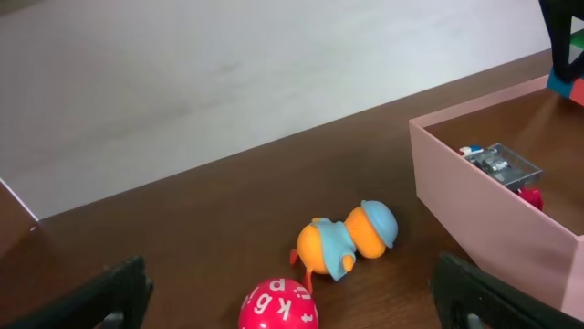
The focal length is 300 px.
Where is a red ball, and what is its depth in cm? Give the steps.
Pixel: (278, 307)
Endpoints: (243, 303), (314, 303)
Apparent size = 314 - 243 = 71 px
Physical size ≈ 5.5 cm
Depth = focal length * physical size / apparent size = 300 * 5.5 / 71 = 23.2 cm
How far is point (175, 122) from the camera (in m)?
0.588
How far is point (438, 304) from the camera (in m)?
0.092
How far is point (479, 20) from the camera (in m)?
0.563
